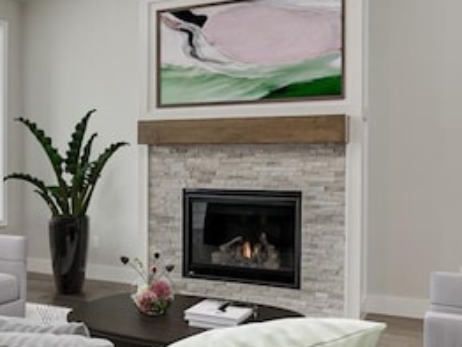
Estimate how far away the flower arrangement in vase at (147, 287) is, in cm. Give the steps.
Endpoints: (154, 251), (154, 315)
Actual size ~ 34.6 cm
Apparent size = 315 - 251 = 64 px
Focal length ~ 610 px
Depth = focal length * actual size / apparent size = 610 * 34.6 / 64 = 329.8 cm
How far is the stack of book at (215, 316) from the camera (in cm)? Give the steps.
Endpoints: (184, 314), (254, 314)
Actual size ~ 36.0 cm
Apparent size = 254 - 184 = 70 px
Depth = focal length * actual size / apparent size = 610 * 36.0 / 70 = 313.7 cm
